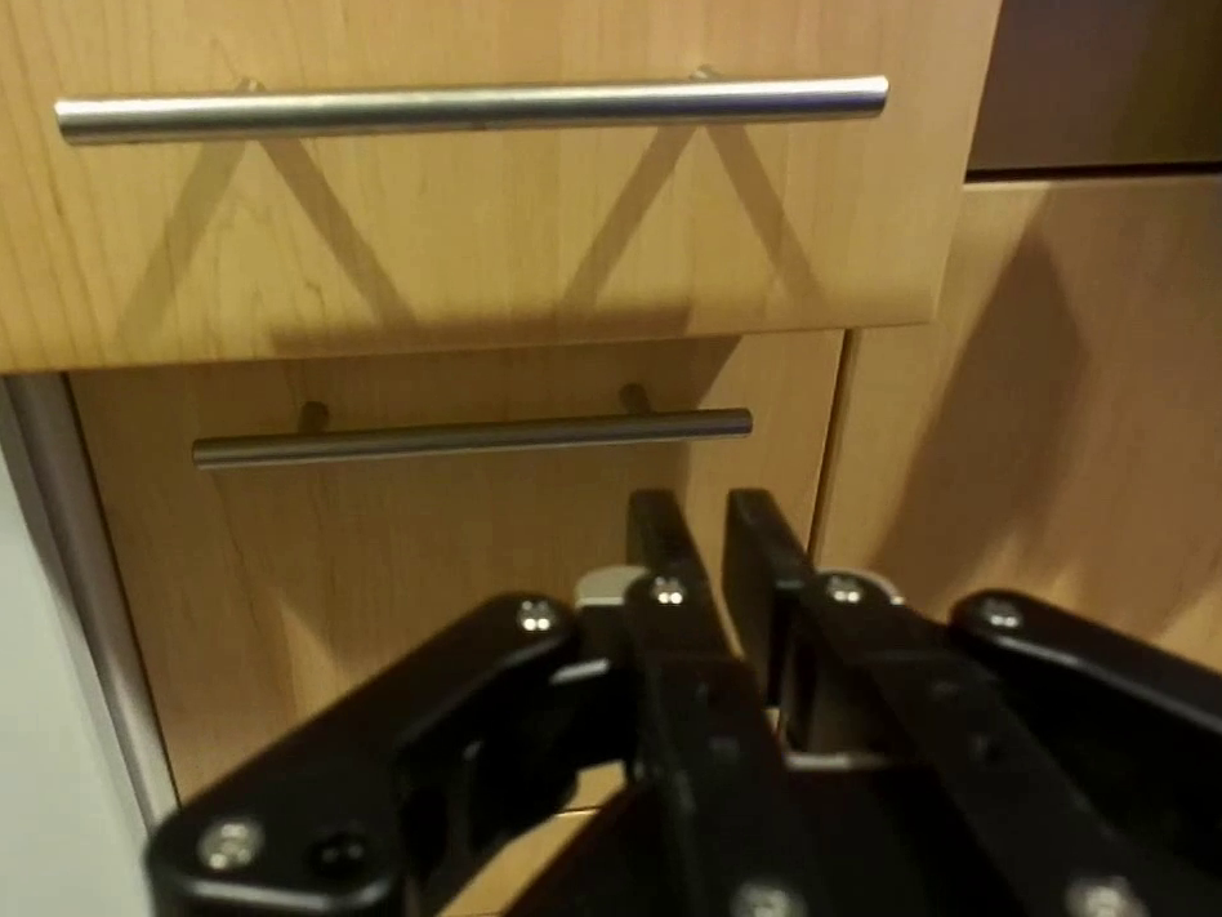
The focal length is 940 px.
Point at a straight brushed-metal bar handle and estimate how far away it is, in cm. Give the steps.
Location: (471, 110)
Edges: (56, 118), (887, 91)
Span in the image = √((887 - 56)² + (118 - 91)²) = 831 px
Physical span ≈ 20.6 cm
Depth = focal length · physical span / span in the image = 940 · 20.6 / 831 = 23.3 cm
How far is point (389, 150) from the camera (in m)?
0.27
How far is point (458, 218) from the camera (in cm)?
27.8
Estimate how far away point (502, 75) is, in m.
0.26
